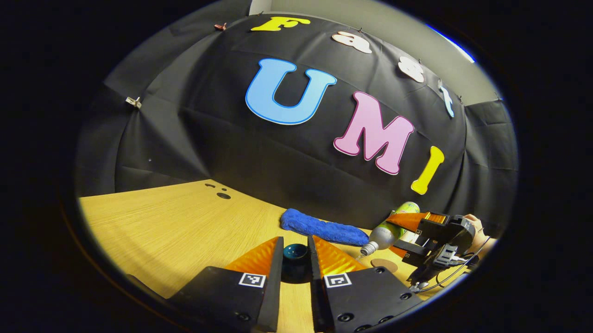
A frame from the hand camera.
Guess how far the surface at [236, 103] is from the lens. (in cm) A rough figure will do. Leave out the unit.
54
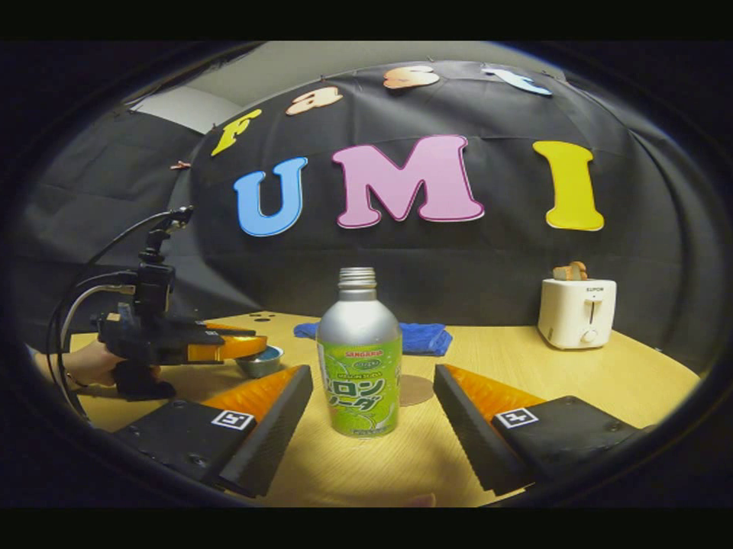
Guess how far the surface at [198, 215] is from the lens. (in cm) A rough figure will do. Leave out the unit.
60
